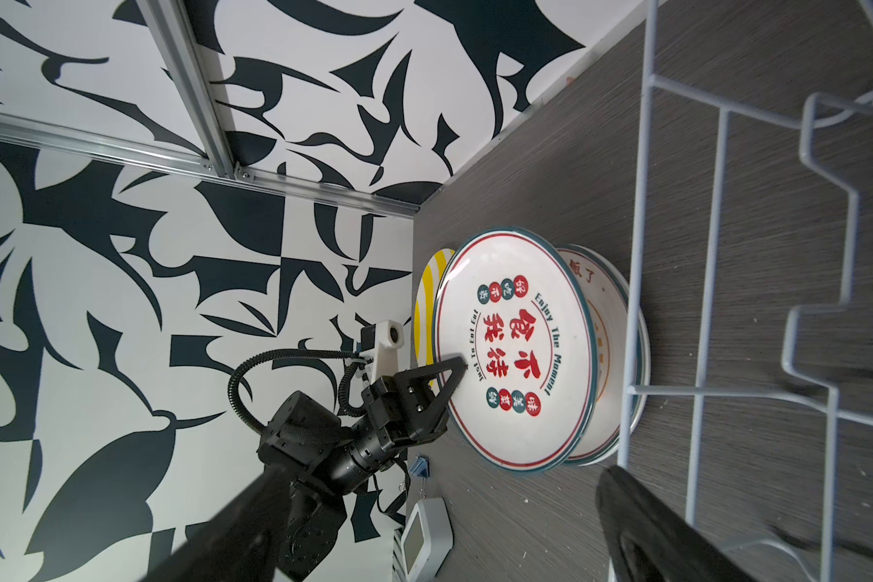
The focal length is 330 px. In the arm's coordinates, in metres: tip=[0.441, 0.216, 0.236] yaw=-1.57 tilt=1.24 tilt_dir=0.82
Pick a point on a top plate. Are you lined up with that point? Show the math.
Top plate: pixel (510, 305)
Spot straight below the gripper: (466, 483)
Error right in the picture ~ -0.145 m (measured in the arm's xy plane; from this camera angle, the point appears right of the landing spot)
Error up in the picture ~ 0.089 m
Picture right, in the arm's axes = (cos(yaw), sin(yaw)) = (cos(-1.57), sin(-1.57)) = (0.001, -1.000)
Picture up, in the arm's axes = (-sin(yaw), cos(yaw)) = (1.000, 0.001)
Move = error right * picture right + error up * picture up = -0.145 * (0.001, -1.000) + 0.089 * (1.000, 0.001) = (0.089, 0.145) m
Goal = tip + move = (0.441, 0.216) + (0.089, 0.145) = (0.530, 0.361) m
Distance to move = sqrt(0.089**2 + 0.145**2) = 0.170 m
Lined up (within 0.02 m)? 0.170 >= 0.02, so no
